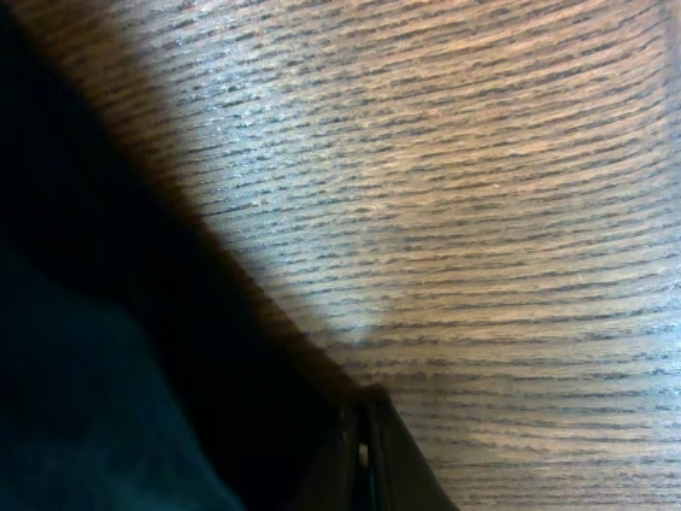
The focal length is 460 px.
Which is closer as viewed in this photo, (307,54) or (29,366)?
(307,54)

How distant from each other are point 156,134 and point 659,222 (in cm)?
8.8

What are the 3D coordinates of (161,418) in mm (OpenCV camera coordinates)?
(-41, 37, 108)

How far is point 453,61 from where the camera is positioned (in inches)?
2.75

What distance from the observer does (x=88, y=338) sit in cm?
10.5

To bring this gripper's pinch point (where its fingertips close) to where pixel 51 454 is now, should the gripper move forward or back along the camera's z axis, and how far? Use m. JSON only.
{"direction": "forward", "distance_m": 0.024}

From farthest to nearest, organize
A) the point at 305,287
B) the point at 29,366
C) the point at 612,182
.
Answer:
the point at 29,366
the point at 305,287
the point at 612,182

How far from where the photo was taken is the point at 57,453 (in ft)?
0.387

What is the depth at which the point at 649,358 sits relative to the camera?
0.077m

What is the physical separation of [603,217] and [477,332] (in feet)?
0.097

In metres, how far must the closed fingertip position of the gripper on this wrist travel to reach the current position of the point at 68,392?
0.071

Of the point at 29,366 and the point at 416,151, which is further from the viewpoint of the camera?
the point at 29,366

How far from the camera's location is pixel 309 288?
90mm

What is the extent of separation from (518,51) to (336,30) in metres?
0.028

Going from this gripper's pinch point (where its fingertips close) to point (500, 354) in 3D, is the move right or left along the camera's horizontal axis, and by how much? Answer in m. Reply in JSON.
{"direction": "right", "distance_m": 0.023}

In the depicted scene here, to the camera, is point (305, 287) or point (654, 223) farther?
point (305, 287)

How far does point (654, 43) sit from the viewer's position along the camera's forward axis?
0.202 feet

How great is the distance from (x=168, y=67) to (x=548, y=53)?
0.206 ft

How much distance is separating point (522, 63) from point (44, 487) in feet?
0.481

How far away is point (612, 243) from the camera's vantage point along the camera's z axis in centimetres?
7.3

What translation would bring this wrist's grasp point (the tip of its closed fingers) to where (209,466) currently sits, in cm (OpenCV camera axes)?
(-3.7, 1.5, 1.5)

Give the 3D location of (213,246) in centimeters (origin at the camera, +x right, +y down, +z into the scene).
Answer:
(-2.5, -0.2, 9.2)

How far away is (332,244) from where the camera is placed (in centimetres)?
8.5

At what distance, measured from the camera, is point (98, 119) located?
0.288 feet

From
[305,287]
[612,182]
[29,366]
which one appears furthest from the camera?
[29,366]

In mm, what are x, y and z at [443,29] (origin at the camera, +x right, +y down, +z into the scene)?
(16, -34, 68)

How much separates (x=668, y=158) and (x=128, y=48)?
0.091m
